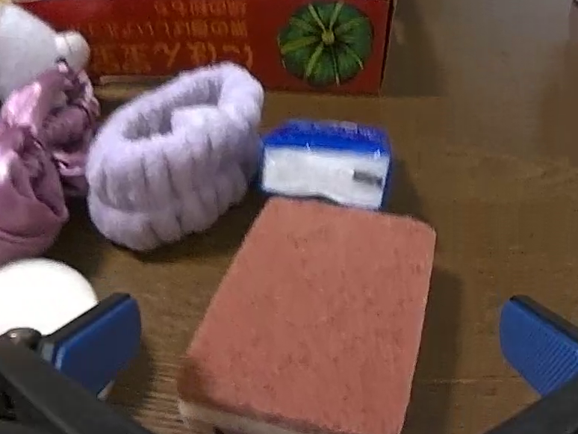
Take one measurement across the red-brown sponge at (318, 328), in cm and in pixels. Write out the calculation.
Actual size ≈ 7.0 cm
Opposite edges: (207, 309), (420, 346)
Size in pixels = sqrt((420 - 207)^2 + (346 - 309)^2) = 216 px
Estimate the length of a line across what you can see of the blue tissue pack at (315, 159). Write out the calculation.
Actual size ≈ 5.2 cm
Opposite edges: (262, 151), (390, 171)
Size in pixels = sqrt((390 - 262)^2 + (171 - 151)^2) = 130 px
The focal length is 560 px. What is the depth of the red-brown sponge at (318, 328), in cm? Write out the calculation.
Depth = focal length * actual size / size in pixels = 560 * 7.0 / 216 = 18.1 cm
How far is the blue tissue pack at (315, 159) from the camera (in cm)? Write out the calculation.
Depth = focal length * actual size / size in pixels = 560 * 5.2 / 130 = 22.4 cm
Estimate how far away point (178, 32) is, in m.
0.334
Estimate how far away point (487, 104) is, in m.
0.363
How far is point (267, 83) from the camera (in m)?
0.357
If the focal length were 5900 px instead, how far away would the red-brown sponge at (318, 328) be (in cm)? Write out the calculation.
Depth = focal length * actual size / size in pixels = 5900 * 7.0 / 216 = 191.2 cm
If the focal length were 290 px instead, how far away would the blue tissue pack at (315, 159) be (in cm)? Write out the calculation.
Depth = focal length * actual size / size in pixels = 290 * 5.2 / 130 = 11.6 cm
